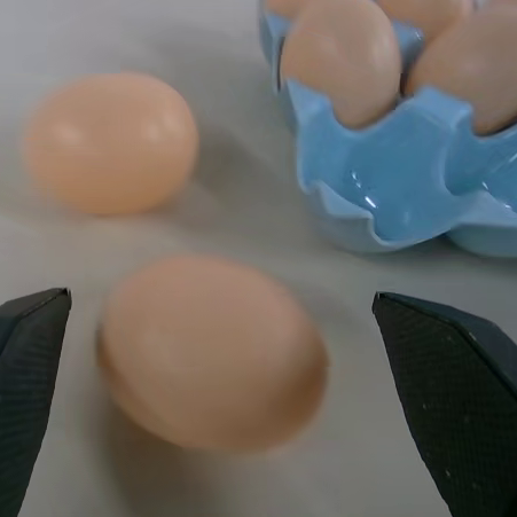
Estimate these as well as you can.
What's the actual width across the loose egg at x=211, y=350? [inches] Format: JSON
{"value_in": 1.8}
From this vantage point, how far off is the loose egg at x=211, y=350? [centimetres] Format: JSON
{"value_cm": 8.0}
